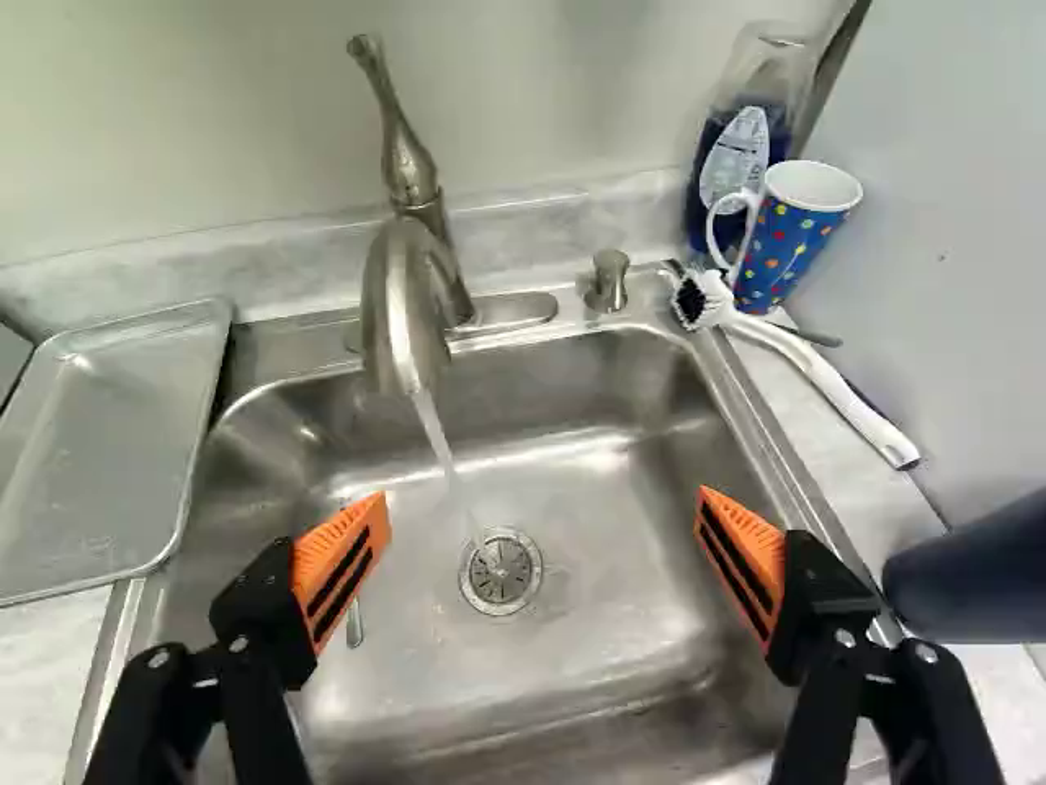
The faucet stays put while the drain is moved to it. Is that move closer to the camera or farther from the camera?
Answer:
closer
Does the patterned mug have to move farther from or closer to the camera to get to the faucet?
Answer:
closer
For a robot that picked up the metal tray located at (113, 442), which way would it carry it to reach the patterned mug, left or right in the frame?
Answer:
right
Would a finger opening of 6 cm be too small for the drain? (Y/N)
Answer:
Y
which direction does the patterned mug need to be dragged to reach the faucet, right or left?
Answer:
left
